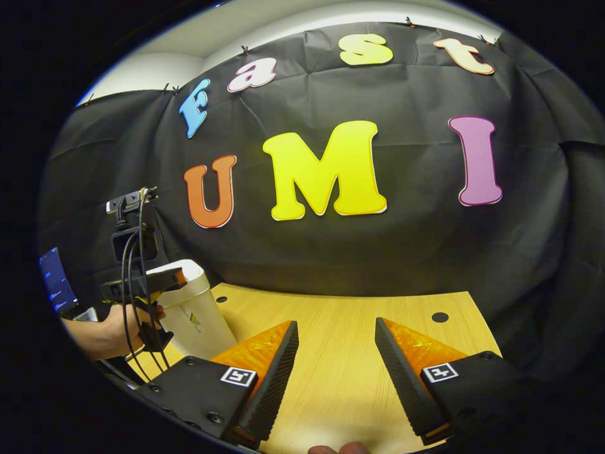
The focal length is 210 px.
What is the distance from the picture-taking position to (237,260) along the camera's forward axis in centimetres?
77.4

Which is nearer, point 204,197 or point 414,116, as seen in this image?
point 414,116

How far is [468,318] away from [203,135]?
48.67 inches

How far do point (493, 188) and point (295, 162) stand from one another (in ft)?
2.01

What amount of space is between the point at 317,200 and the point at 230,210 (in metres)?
0.34

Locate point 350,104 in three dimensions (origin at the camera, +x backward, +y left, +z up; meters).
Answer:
(-0.492, -0.127, 0.420)

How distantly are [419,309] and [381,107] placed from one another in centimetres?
73.8

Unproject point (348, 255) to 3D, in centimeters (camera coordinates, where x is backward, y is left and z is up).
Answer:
(-61.8, -14.5, -10.0)

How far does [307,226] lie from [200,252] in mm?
556

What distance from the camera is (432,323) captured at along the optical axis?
1.473 feet

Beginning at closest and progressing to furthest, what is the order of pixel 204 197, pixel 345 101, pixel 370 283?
1. pixel 345 101
2. pixel 370 283
3. pixel 204 197

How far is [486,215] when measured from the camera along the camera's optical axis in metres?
0.41

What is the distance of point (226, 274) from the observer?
2.774ft

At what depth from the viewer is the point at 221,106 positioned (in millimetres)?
633

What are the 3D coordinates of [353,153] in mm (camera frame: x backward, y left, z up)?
(-522, -138, 237)

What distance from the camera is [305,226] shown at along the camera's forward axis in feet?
2.09

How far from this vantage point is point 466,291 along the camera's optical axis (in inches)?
21.24

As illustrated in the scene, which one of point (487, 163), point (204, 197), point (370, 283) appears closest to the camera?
point (487, 163)

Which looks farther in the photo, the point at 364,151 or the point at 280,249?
the point at 280,249

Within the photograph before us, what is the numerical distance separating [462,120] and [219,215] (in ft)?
3.01

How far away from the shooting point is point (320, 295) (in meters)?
0.73

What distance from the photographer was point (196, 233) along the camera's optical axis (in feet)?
2.71
